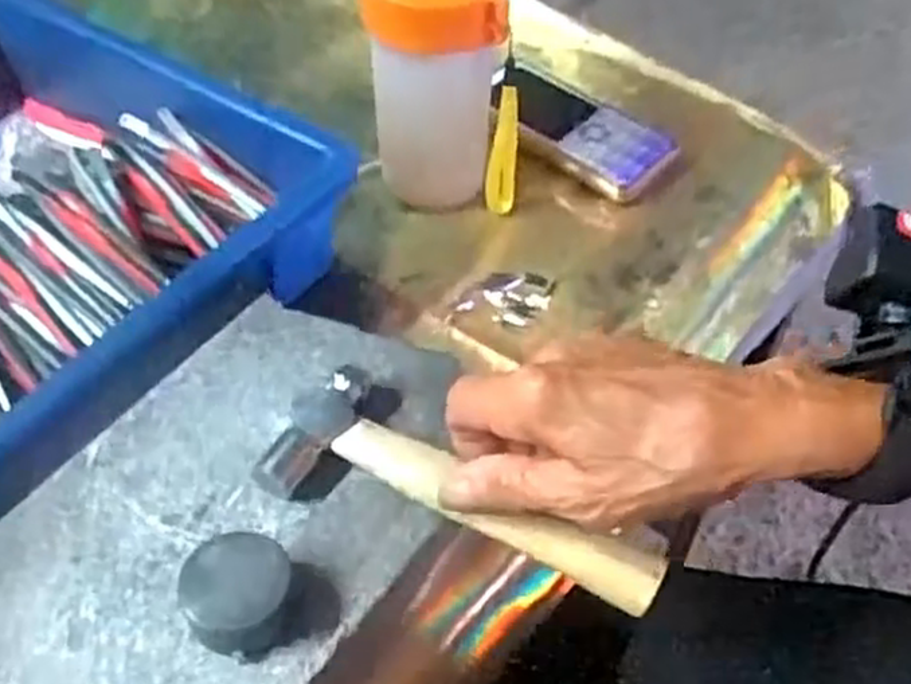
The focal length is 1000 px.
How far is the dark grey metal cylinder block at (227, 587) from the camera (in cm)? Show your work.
Edges: (235, 531), (235, 655)
Actual size parallel to the image plane ≈ 4.2 cm
Apparent size = 655 - 531 = 124 px
Distance = focal length × actual size / apparent size = 1000 × 4.2 / 124 = 33.9 cm
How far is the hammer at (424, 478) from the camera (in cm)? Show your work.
Edges: (299, 393), (662, 582)
Actual size parallel to the image plane ≈ 15.1 cm
Apparent size = √((662 - 299)² + (582 - 393)²) = 409 px
Distance = focal length × actual size / apparent size = 1000 × 15.1 / 409 = 36.9 cm
